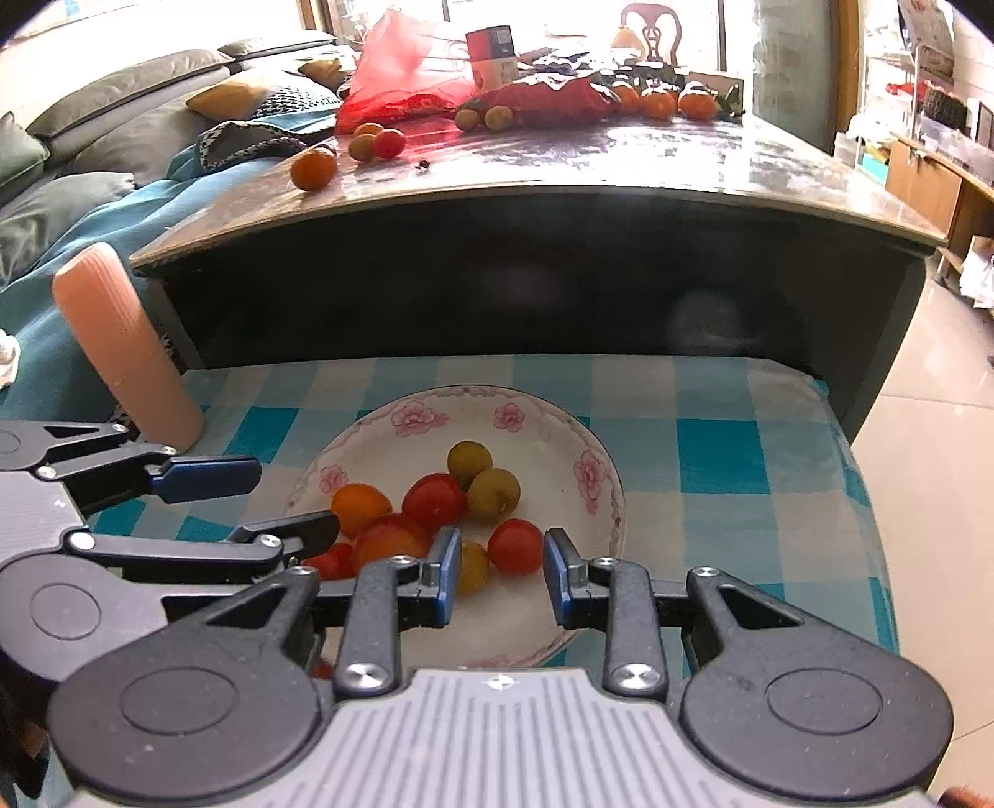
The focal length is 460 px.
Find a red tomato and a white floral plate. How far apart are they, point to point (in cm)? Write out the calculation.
Red tomato: pixel (514, 546), depth ≈ 21.8 cm
White floral plate: pixel (597, 473), depth ≈ 23.5 cm
Difference in the image plane ≈ 5.5 cm
Depth difference = 23.5 − 21.8 = 1.7 cm
Distance = √(difference in the image plane² + depth difference²) = √(5.5² + 1.7²) = 5.8 cm
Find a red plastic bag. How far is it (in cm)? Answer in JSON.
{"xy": [404, 75], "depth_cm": 52.7}
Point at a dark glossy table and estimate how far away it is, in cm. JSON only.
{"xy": [560, 174], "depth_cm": 23.3}
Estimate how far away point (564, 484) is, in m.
0.252
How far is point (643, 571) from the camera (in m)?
0.093
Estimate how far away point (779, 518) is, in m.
0.225
